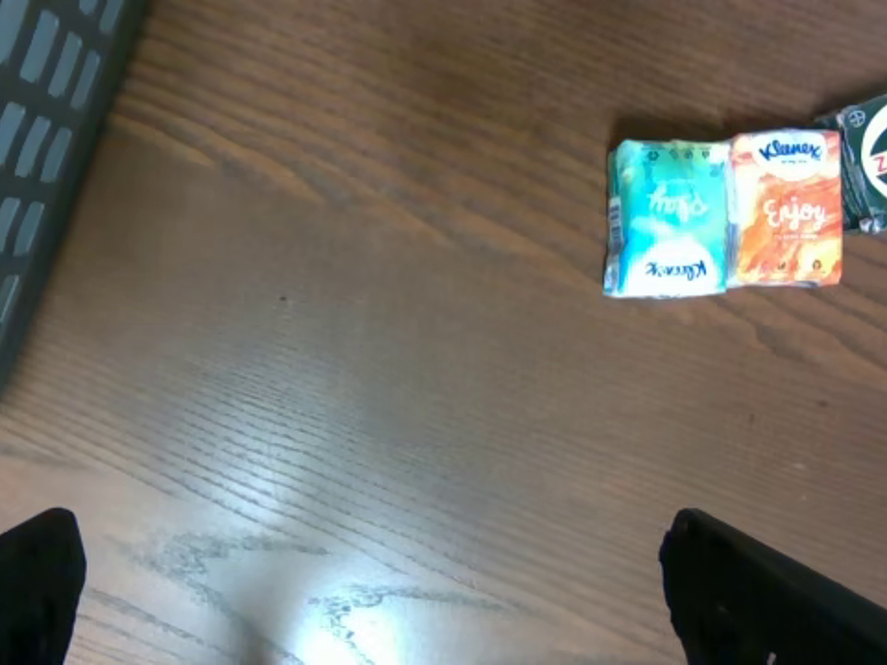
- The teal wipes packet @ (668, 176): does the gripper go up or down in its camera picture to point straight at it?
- Shift up.
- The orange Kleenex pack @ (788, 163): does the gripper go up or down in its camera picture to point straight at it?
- Shift up.
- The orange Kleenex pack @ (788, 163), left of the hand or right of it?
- right
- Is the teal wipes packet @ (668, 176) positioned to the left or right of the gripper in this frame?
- It's right for the teal wipes packet @ (668, 176).
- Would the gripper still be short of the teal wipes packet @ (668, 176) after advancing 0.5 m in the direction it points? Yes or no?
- no
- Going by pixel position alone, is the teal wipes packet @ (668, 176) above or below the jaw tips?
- The teal wipes packet @ (668, 176) appears above the jaw tips in the image.
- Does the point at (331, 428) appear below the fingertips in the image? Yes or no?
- No.
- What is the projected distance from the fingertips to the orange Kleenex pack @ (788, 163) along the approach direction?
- Roughly 0.217 m ahead of the tips.
